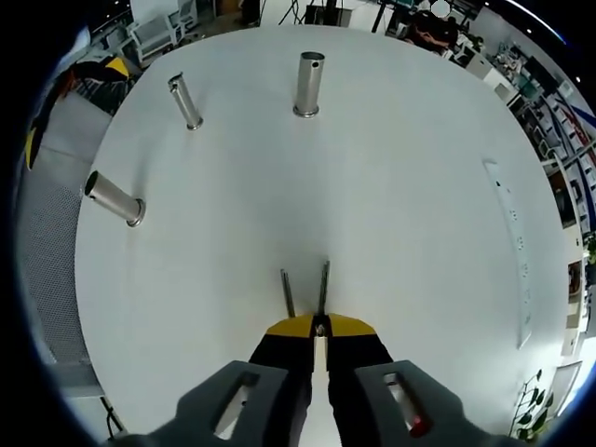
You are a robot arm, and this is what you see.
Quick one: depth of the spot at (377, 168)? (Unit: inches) 6.3
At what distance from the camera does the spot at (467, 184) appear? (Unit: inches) 6.7
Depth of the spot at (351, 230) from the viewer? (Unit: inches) 5.5
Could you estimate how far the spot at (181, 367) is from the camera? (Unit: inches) 3.8
